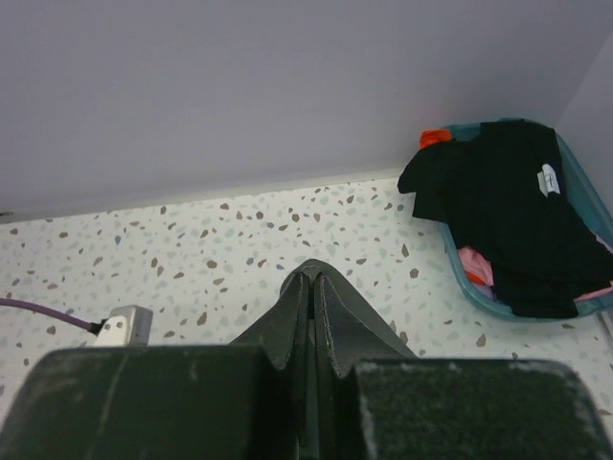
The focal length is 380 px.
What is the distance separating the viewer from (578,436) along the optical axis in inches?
1.14

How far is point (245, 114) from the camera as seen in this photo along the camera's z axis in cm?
61.6

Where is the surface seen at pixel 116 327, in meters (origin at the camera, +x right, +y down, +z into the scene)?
(-0.190, 0.088, 0.360)

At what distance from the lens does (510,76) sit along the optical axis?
0.590 meters

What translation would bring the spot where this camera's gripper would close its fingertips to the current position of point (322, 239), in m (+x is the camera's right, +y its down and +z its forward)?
(0.016, -0.012, 0.541)

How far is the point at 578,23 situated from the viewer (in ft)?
1.715

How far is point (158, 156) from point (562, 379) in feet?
2.417

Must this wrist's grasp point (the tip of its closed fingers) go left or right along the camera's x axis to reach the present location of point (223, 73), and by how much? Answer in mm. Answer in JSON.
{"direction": "left", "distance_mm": 131}

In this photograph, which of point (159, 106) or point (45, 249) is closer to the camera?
point (159, 106)

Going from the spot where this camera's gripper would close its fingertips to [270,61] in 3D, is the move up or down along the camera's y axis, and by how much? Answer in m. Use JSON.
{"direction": "up", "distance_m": 0.268}

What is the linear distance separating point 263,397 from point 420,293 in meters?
0.611

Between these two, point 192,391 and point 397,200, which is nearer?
point 192,391

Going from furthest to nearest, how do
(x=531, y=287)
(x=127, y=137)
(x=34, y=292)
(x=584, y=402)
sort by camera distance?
(x=34, y=292), (x=127, y=137), (x=531, y=287), (x=584, y=402)

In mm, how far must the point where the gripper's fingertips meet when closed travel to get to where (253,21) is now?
457

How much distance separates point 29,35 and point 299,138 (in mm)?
401

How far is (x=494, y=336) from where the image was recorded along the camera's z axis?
57.1cm

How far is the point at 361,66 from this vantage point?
55.7 cm

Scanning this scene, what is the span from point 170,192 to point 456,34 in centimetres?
58.6

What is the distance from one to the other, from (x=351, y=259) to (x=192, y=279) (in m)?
0.288

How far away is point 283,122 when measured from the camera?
2.086ft

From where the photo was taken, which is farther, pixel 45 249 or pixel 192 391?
pixel 45 249

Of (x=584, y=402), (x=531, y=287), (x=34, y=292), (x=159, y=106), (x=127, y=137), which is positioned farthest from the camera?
(x=34, y=292)

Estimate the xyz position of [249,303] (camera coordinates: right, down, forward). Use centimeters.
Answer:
(-11.0, 11.4, 64.0)

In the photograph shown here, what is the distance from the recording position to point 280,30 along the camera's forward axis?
50.0 cm

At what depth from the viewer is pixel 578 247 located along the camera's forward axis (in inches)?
20.66

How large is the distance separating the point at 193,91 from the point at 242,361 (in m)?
0.614

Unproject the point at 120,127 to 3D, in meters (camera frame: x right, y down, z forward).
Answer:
(-0.324, -0.180, 0.623)
